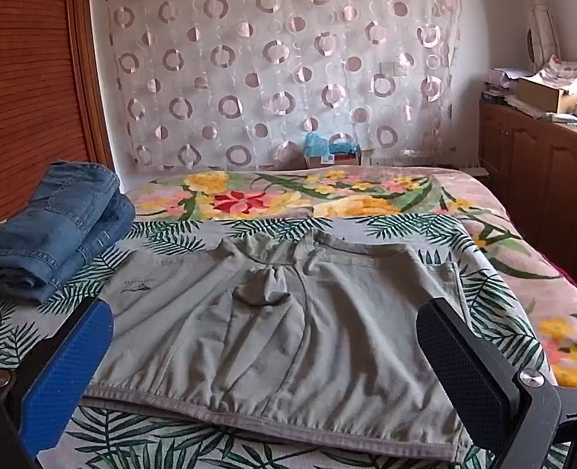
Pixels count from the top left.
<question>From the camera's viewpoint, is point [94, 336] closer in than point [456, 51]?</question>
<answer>yes</answer>
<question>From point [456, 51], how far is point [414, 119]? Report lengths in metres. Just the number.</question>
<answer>0.53</answer>
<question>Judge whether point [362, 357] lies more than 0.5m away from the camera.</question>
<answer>no</answer>
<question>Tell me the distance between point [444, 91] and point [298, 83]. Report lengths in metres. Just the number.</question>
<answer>0.91</answer>
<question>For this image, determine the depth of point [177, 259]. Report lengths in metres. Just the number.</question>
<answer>0.47</answer>
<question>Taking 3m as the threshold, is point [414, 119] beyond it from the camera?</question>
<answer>no</answer>
